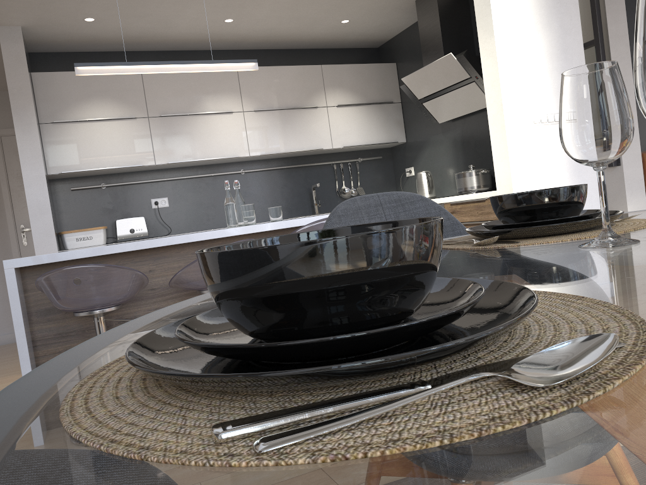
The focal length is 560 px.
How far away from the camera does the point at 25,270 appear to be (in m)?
2.64

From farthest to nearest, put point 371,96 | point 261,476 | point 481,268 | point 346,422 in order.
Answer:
point 371,96 → point 481,268 → point 346,422 → point 261,476

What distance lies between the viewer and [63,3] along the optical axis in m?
3.78

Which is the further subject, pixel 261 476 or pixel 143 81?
pixel 143 81

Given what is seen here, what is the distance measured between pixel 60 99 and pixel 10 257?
6.71 ft

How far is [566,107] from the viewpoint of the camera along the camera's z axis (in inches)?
26.9

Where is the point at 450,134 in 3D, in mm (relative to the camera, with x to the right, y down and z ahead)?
(1139, -965, 4988)

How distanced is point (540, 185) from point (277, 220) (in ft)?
5.80

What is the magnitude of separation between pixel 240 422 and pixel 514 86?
3.70 meters

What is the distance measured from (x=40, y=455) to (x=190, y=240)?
8.37 ft

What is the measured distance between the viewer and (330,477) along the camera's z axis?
190 mm

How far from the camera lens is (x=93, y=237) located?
4.56 m

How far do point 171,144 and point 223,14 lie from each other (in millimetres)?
1138

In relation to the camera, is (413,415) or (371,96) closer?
(413,415)

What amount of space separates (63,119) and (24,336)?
251 centimetres

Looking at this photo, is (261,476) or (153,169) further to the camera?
(153,169)

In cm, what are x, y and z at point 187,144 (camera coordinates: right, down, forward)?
(-117, -84, 479)

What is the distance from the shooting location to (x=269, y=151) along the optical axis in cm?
508

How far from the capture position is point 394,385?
0.27m

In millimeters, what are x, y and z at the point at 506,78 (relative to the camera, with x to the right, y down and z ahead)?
(1158, -1031, 3524)

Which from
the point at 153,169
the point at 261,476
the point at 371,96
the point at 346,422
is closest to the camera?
the point at 261,476

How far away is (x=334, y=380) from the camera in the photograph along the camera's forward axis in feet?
0.82

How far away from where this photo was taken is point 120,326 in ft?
1.94
